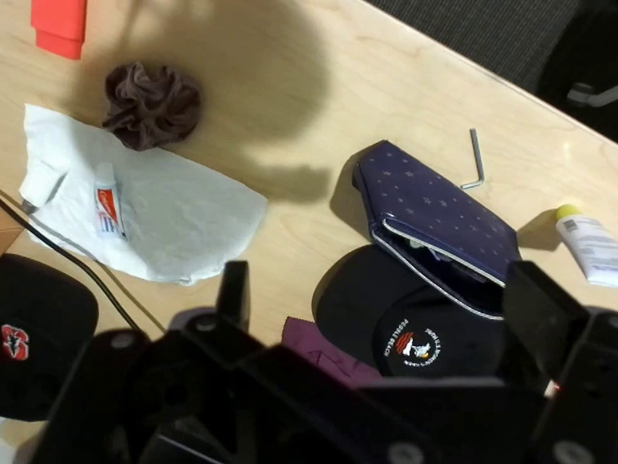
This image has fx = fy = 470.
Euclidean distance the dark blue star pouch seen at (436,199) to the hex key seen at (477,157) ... 7 centimetres
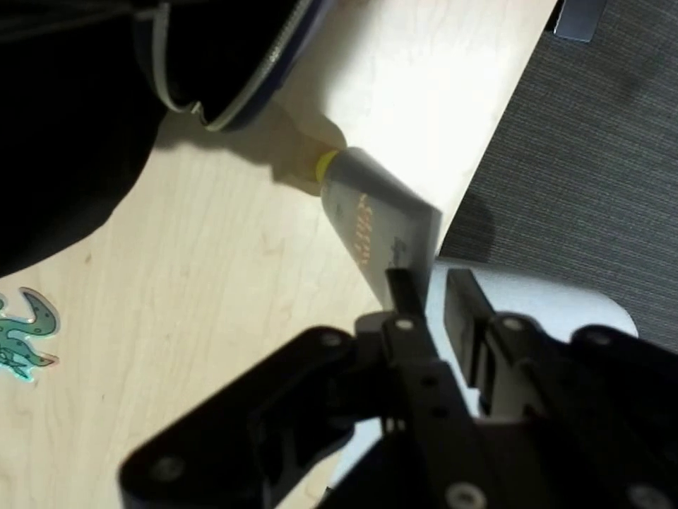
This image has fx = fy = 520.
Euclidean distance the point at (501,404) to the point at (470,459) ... 5 centimetres
